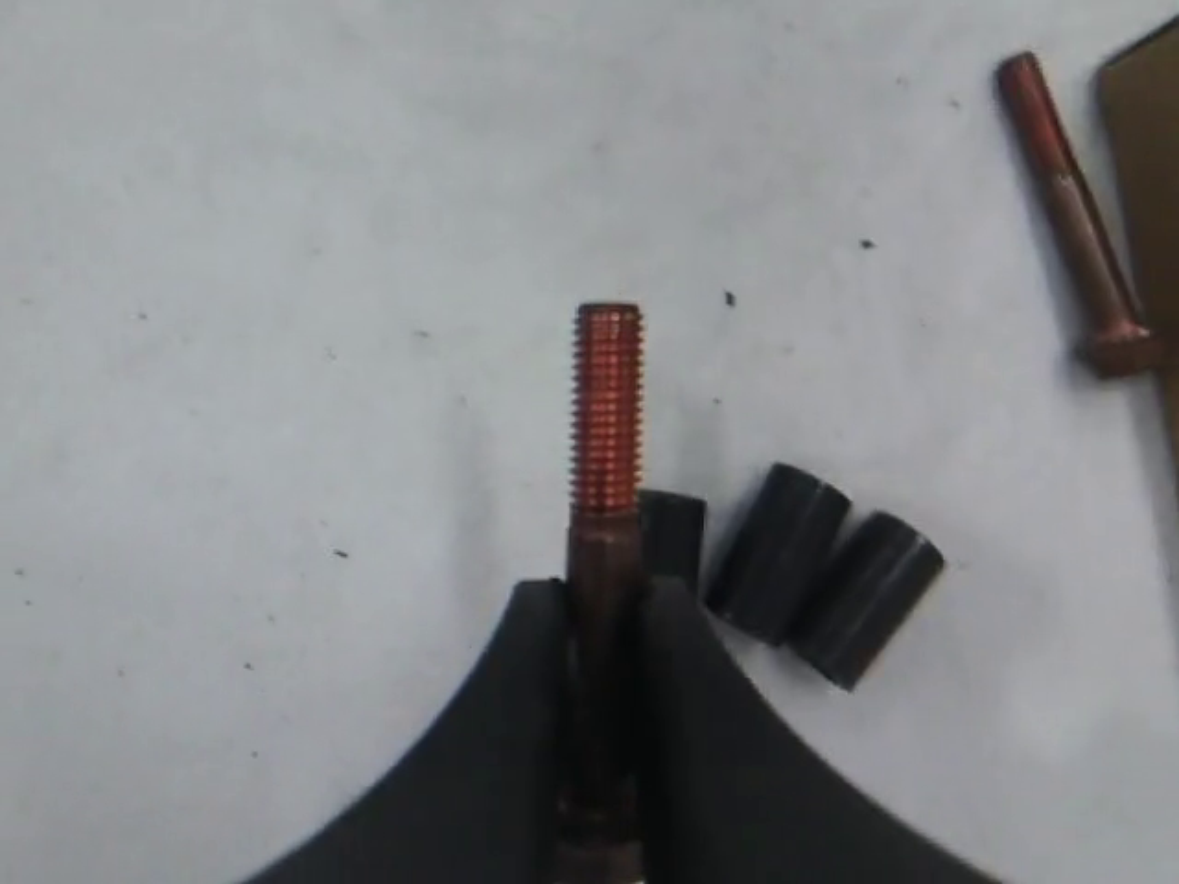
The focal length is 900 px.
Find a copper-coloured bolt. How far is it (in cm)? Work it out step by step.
Position in the image: (1124, 348)
Edge pixels: (998, 67), (1133, 372)
Size in the image = sqrt((1133 - 998)^2 + (372 - 67)^2) = 334 px
True size ≈ 7.6 cm
Distance from the camera = focal length * true size / size in the image = 900 * 7.6 / 334 = 20.5 cm
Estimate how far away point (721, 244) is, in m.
0.20
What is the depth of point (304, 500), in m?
0.17
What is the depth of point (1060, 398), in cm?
20.9
